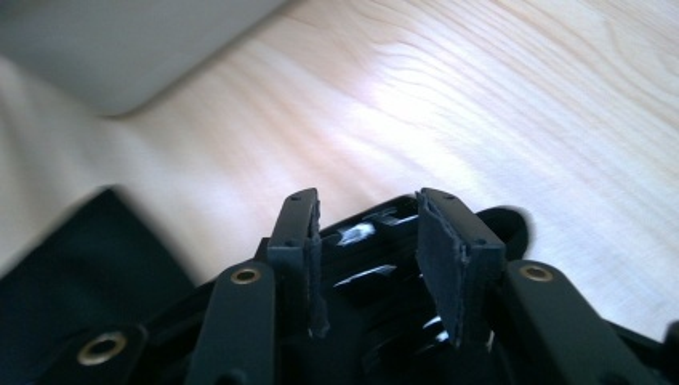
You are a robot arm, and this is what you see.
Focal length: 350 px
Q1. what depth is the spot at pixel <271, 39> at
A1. Roughly 0.184m from the viewpoint.

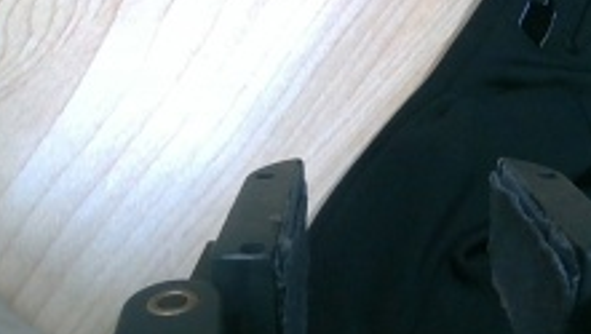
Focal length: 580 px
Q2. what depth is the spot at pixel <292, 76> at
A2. Roughly 0.205m from the viewpoint.

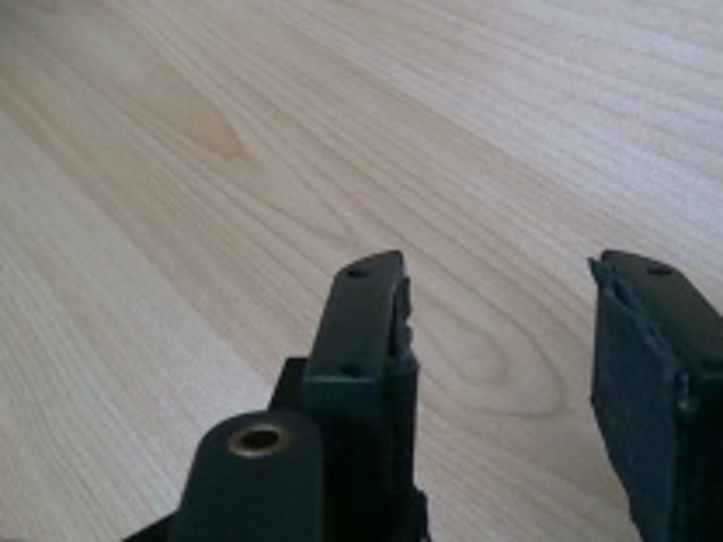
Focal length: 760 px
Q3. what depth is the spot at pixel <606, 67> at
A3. Roughly 0.167m from the viewpoint.

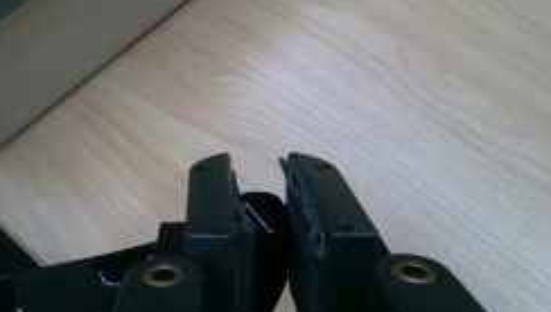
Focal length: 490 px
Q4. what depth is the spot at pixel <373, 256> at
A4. Roughly 0.077m from the viewpoint.

